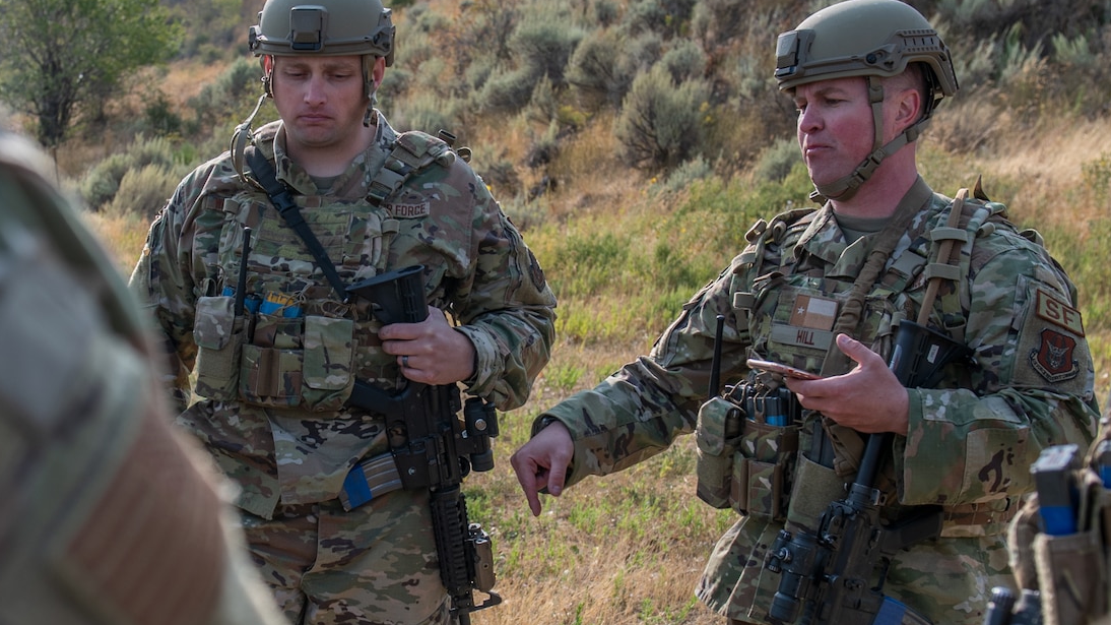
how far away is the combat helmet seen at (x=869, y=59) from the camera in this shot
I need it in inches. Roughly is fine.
Around 104 in.

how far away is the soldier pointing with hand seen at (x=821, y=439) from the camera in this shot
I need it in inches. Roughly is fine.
Around 104 in.

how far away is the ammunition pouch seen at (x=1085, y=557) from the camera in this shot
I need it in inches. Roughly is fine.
Around 74 in.

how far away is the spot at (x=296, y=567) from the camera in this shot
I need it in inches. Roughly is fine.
Around 118 in.

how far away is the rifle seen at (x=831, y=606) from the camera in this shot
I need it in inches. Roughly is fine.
Around 101 in.

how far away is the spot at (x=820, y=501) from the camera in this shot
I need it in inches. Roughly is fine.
Around 104 in.

